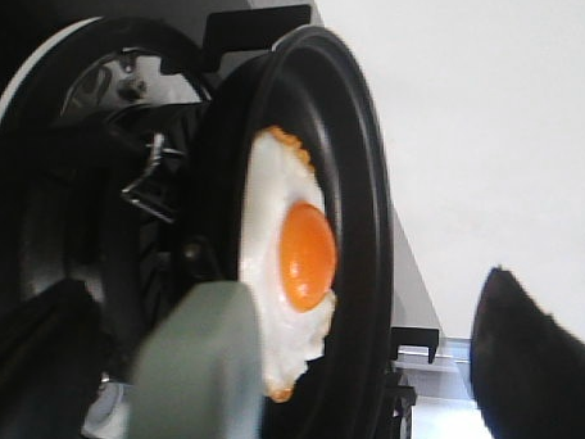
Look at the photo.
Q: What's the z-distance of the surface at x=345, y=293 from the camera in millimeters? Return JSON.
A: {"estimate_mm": 296}
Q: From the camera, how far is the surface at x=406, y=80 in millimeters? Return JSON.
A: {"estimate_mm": 556}
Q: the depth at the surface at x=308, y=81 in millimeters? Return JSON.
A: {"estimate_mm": 248}
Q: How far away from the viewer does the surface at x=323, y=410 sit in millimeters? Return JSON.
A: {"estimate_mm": 265}
